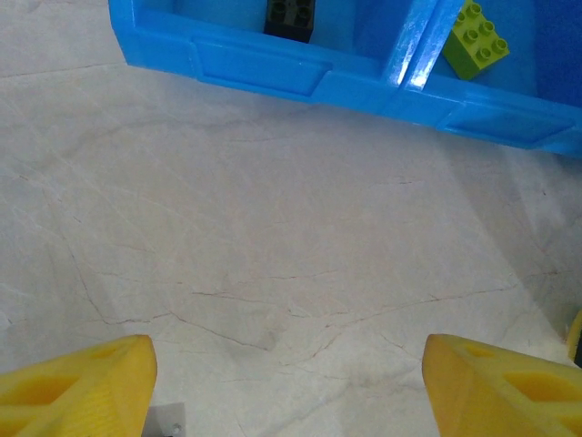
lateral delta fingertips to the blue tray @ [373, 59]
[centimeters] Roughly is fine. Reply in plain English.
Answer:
The lateral offset of the blue tray @ [373, 59] from the gripper fingertips is 5 centimeters right.
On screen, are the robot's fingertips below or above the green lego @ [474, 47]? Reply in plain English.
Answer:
The robot's fingertips appear below the green lego @ [474, 47] in the image.
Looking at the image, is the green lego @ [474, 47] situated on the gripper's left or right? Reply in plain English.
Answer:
The lateral correction needed for the green lego @ [474, 47] is to the right.
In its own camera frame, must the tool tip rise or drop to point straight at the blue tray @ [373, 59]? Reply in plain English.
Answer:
To line up on the blue tray @ [373, 59], the camera view shows the gripper should go up.
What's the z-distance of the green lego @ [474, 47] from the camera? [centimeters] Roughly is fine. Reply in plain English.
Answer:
In this image, the depth of the green lego @ [474, 47] is roughly 25 centimeters.
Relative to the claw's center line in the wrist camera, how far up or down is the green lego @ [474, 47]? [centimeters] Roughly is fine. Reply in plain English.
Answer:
In the tool frame, the up-or-down offset from the tool line to the green lego @ [474, 47] is 7 centimeters up.
